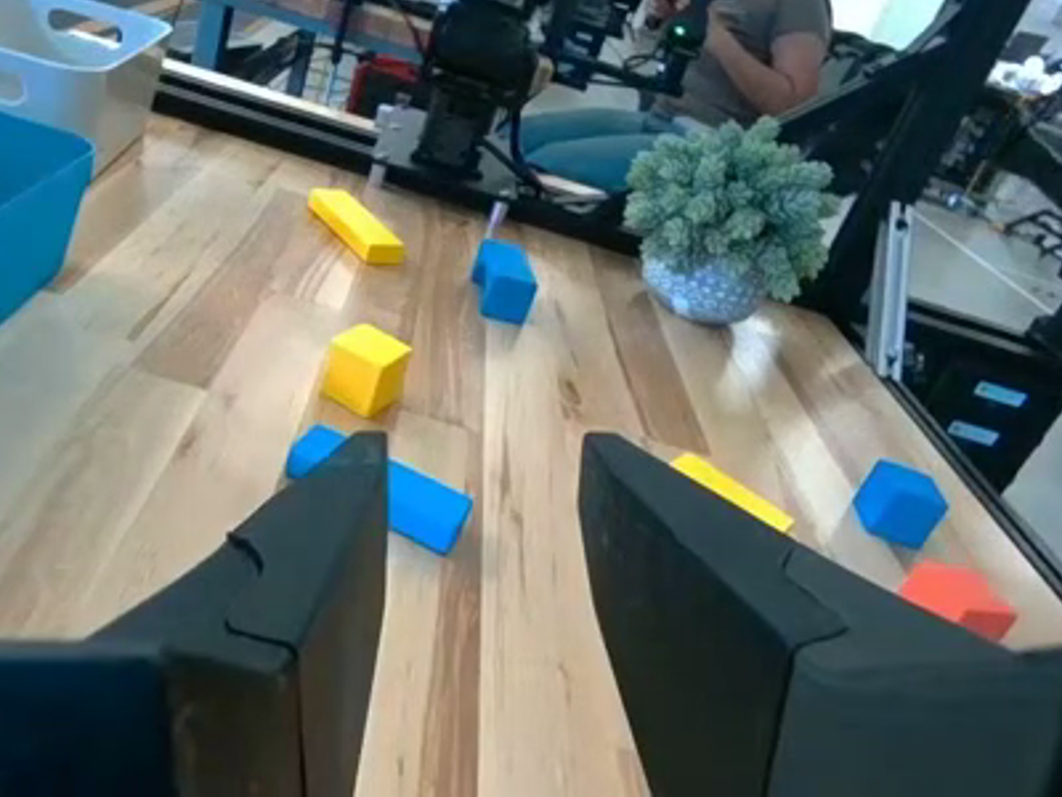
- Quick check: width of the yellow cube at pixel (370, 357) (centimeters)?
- About 3.7 centimeters, judging by the image.
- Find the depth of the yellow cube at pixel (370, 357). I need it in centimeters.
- I'd say 40.9 centimeters.
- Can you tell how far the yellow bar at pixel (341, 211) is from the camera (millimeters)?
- Looks like 602 millimeters.
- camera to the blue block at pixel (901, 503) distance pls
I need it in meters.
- I'd estimate 0.440 meters.
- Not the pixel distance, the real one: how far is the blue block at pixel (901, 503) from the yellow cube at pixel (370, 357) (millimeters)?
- Around 284 millimeters.
